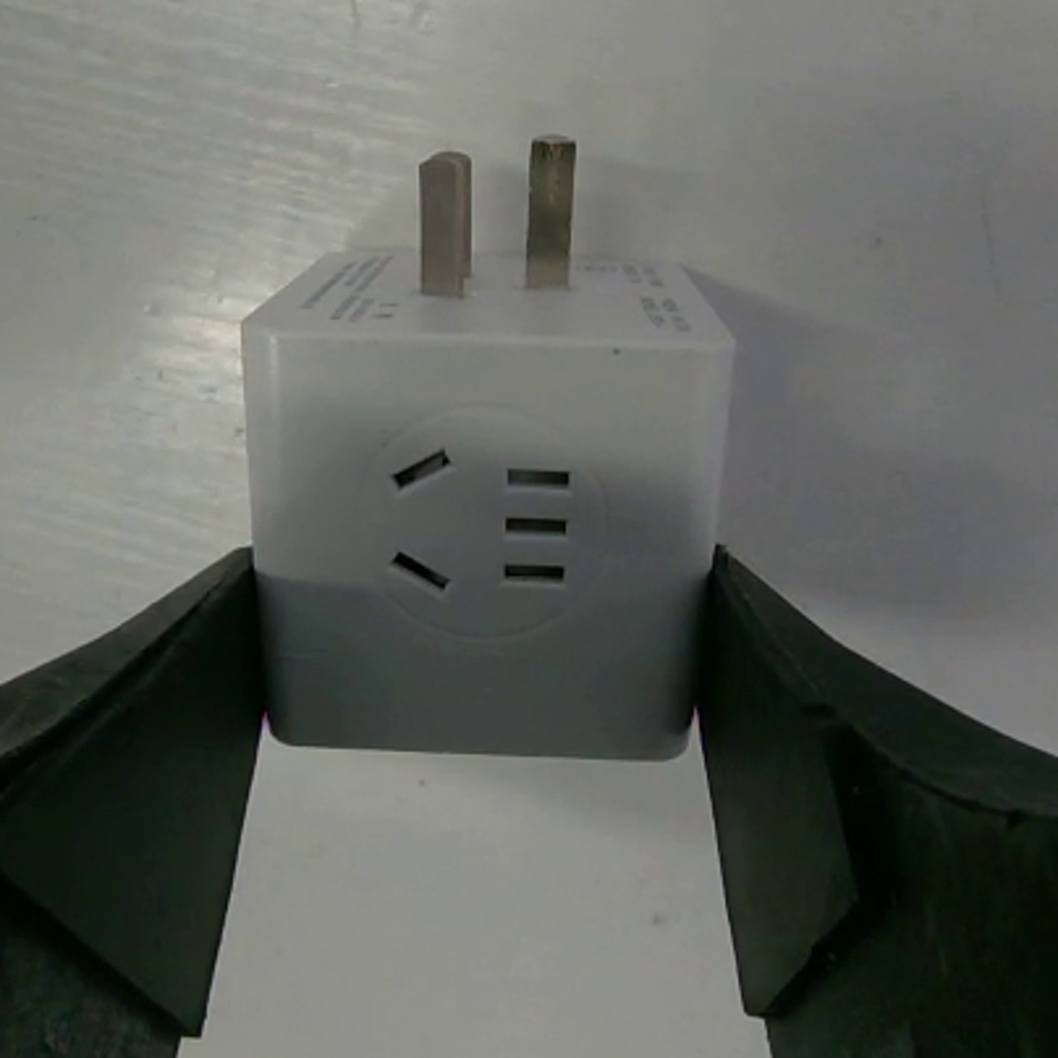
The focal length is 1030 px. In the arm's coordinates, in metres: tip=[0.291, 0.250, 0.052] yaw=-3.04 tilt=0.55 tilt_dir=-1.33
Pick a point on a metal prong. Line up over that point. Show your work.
Metal prong: pixel (449, 210)
Spot straight below the gripper: (482, 575)
Offset right in the picture ~ -0.005 m
Offset up in the picture ~ 0.051 m
Picture right, in the arm's axes = (cos(yaw), sin(yaw)) = (cos(-3.04), sin(-3.04)) = (-0.995, -0.101)
Picture up, in the arm's axes = (-sin(yaw), cos(yaw)) = (0.101, -0.995)
Move = offset right * picture right + offset up * picture up = -0.005 * (-0.995, -0.101) + 0.051 * (0.101, -0.995) = (0.010, -0.050) m
New position = tip + move = (0.291, 0.250) + (0.010, -0.050) = (0.301, 0.200) m
Distance to move = sqrt(0.010**2 + (-0.050)**2) = 0.051 m
Lined up before the move (within 0.02 m)? 0.051 >= 0.02, so no
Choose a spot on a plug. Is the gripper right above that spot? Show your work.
Plug: pixel (488, 451)
Spot straight below the gripper: (482, 575)
Offset right in the picture ~ 0.003 m
Offset up in the picture ~ 0.024 m
Picture right, in the arm's axes = (cos(yaw), sin(yaw)) = (cos(-3.04), sin(-3.04)) = (-0.995, -0.101)
Picture up, in the arm's axes = (-sin(yaw), cos(yaw)) = (0.101, -0.995)
Move = offset right * picture right + offset up * picture up = 0.003 * (-0.995, -0.101) + 0.024 * (0.101, -0.995) = (-0.001, -0.024) m
New position = tip + move = (0.291, 0.250) + (-0.001, -0.024) = (0.290, 0.226) m
Distance to move = sqrt((-0.001)**2 + (-0.024)**2) = 0.024 m
Lined up (within 0.02 m)? 0.024 >= 0.02, so no
